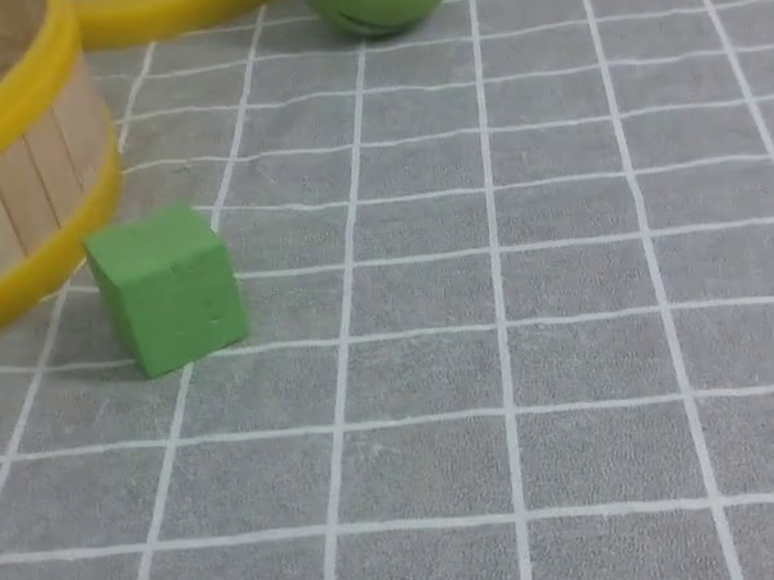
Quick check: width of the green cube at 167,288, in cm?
around 3.9 cm
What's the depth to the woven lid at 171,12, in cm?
around 54.2 cm
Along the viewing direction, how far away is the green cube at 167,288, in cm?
around 34.0 cm
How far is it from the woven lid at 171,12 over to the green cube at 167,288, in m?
around 0.256 m
